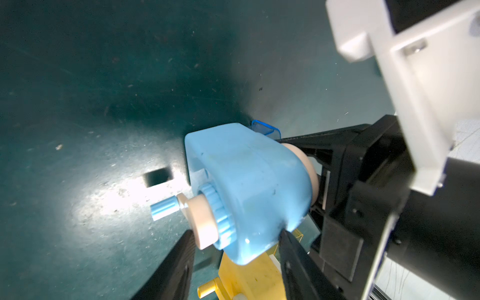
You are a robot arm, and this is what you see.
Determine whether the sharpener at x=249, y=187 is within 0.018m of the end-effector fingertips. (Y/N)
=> N.
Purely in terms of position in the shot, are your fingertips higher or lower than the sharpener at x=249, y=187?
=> Lower.
